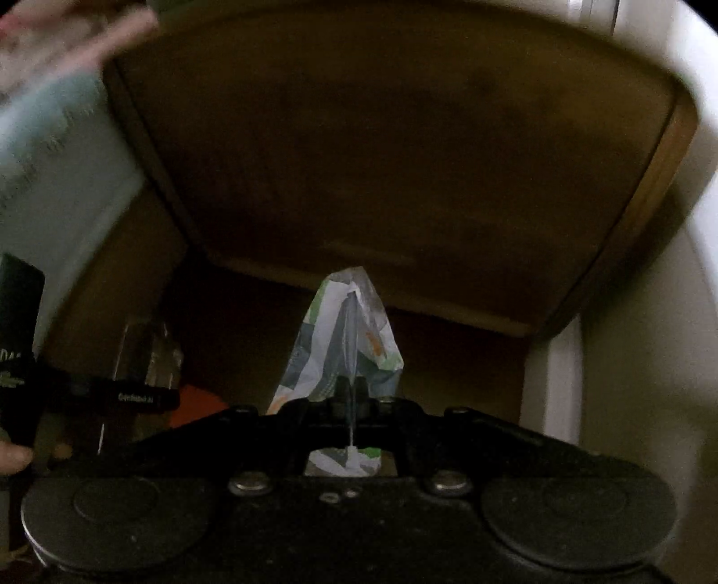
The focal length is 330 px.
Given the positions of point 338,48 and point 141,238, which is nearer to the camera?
point 338,48

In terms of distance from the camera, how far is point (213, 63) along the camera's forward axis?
0.566 ft

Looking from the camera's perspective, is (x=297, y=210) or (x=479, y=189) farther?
(x=297, y=210)

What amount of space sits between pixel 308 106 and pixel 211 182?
147 mm

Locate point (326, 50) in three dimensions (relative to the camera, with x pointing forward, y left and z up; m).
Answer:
(0.157, 0.016, 0.163)

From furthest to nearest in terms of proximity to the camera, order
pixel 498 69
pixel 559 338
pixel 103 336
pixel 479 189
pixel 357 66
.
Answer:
pixel 559 338
pixel 103 336
pixel 479 189
pixel 357 66
pixel 498 69

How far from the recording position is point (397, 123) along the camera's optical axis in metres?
0.20

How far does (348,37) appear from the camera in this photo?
14.6cm

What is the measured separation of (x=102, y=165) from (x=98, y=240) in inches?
3.18

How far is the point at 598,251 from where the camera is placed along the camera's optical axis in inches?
8.81

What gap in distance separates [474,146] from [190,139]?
245mm

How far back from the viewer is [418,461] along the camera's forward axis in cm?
6.5

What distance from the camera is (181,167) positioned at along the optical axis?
0.28 m

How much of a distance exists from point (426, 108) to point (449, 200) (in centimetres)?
8.2

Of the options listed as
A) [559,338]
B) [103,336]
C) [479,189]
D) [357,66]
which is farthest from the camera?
[559,338]

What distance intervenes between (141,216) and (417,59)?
0.34 m

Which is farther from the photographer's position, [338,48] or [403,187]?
[403,187]

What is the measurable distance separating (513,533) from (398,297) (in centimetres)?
35.5

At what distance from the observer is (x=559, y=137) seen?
0.520 feet

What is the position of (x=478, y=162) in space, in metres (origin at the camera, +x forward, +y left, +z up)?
(0.202, -0.090, 0.104)

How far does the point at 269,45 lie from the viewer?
0.516 ft

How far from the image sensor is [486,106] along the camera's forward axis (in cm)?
16.2

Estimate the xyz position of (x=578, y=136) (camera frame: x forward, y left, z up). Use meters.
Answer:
(0.151, -0.148, 0.112)
